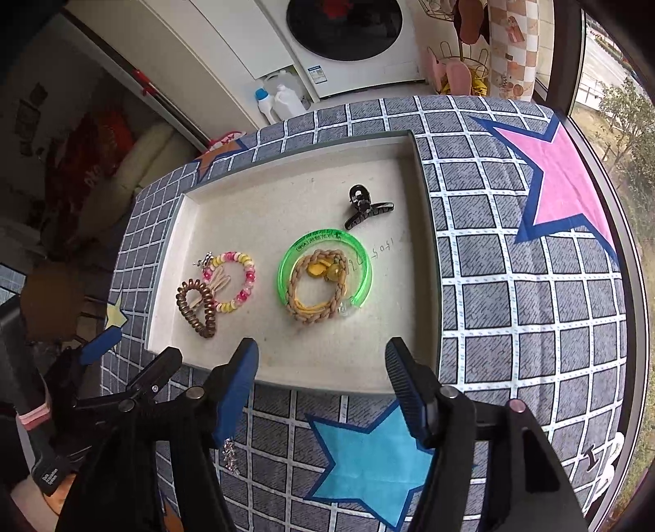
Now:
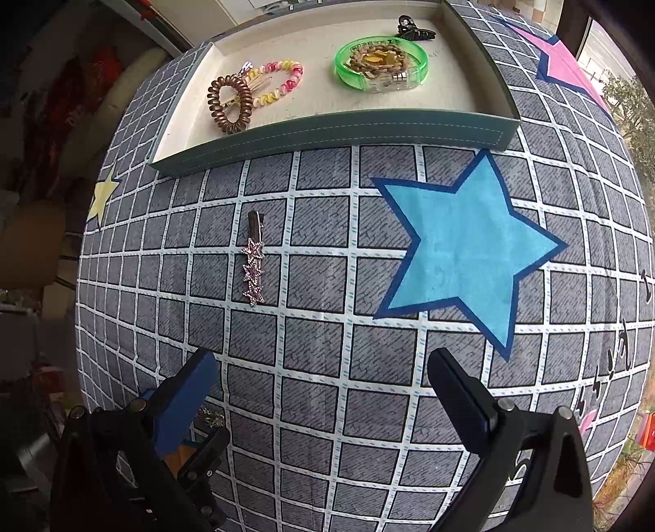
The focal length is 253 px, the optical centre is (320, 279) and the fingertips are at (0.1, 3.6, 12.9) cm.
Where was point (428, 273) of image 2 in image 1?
[338, 484]
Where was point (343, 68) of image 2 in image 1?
[284, 294]
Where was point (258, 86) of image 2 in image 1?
[219, 287]
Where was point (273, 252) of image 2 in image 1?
[241, 447]
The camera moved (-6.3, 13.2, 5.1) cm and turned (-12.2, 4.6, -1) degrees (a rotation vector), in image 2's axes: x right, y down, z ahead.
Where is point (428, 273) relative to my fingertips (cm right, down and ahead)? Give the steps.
Match in image 1: (338, 484)
Lens distortion: too large to triangulate
Estimated depth ≈ 13.4 cm
Right of the camera ≈ 6.1 cm
Down from the camera ≈ -0.4 cm
Offset = (right, down, depth) - fingertips = (6.1, -0.4, 13.4) - (0.1, 3.6, 12.9) = (6.0, -4.0, 0.5) cm
Between the fingers? no
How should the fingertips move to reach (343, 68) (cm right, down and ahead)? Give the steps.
Match in image 1: (284, 294)
Lens distortion: too large to triangulate
Estimated depth ≈ 14.4 cm
Right of the camera ≈ 1.8 cm
Down from the camera ≈ -16.3 cm
Offset = (right, down, depth) - fingertips = (1.8, -16.3, 14.4) - (0.1, 3.6, 12.9) = (1.7, -19.9, 1.5) cm
Between the fingers? no
